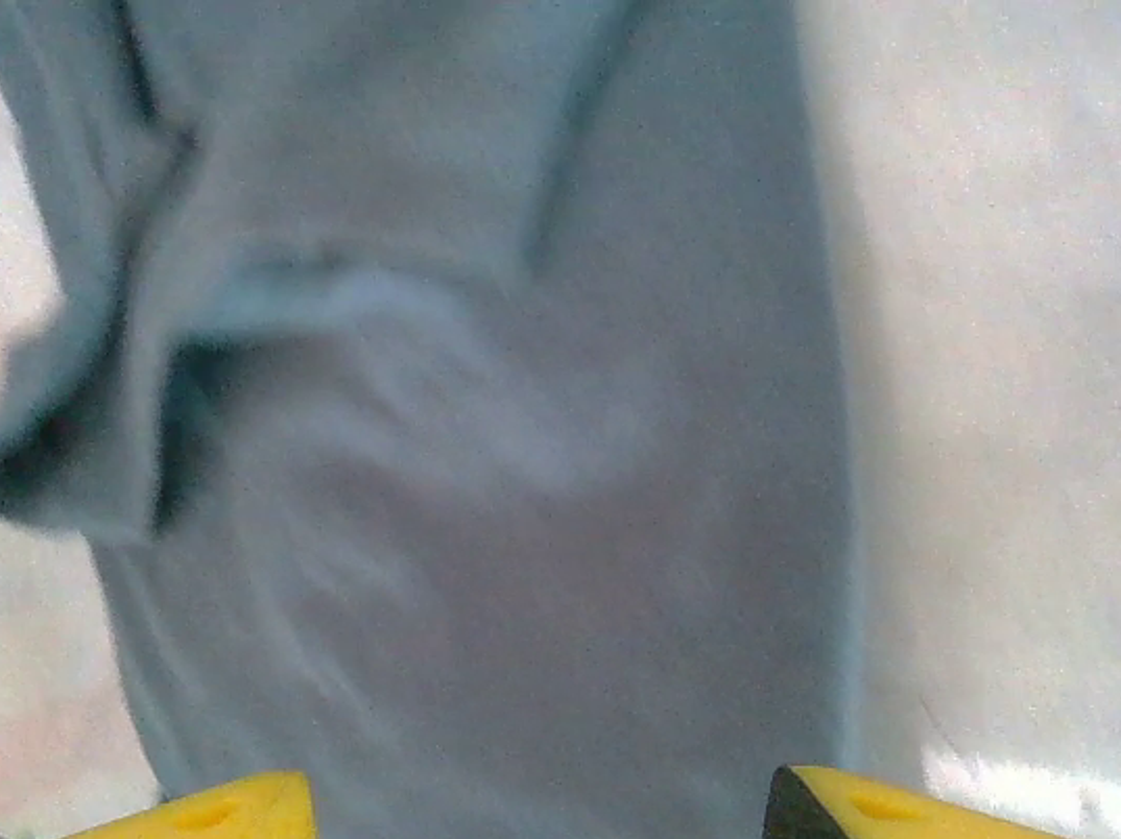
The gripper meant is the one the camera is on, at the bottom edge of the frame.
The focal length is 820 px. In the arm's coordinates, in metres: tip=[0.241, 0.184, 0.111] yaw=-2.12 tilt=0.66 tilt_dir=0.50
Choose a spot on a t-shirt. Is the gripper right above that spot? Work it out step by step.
T-shirt: pixel (426, 397)
Going straight down, the gripper lands at: (763, 636)
Gap right in the picture ≈ -0.087 m
Gap up in the picture ≈ 0.045 m
Picture right, in the arm's axes = (cos(yaw), sin(yaw)) = (cos(-2.12), sin(-2.12)) = (-0.522, -0.853)
Picture up, in the arm's axes = (-sin(yaw), cos(yaw)) = (0.853, -0.522)
Move = gap right × picture right + gap up × picture up = -0.087 × (-0.522, -0.853) + 0.045 × (0.853, -0.522) = (0.084, 0.051) m
New position = tip + move = (0.241, 0.184) + (0.084, 0.051) = (0.325, 0.235) m
Distance to move = √(0.084² + 0.051²) = 0.098 m
Lined up (within 0.02 m)? 0.098 ≥ 0.02, so no
